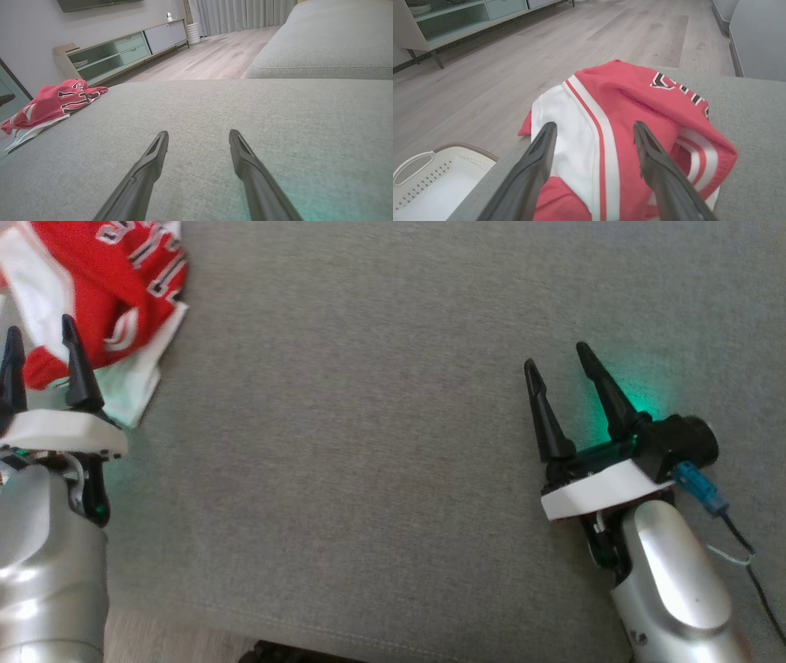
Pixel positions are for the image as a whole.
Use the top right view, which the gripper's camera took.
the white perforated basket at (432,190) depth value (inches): 20
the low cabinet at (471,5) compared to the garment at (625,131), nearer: garment
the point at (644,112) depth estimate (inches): 5
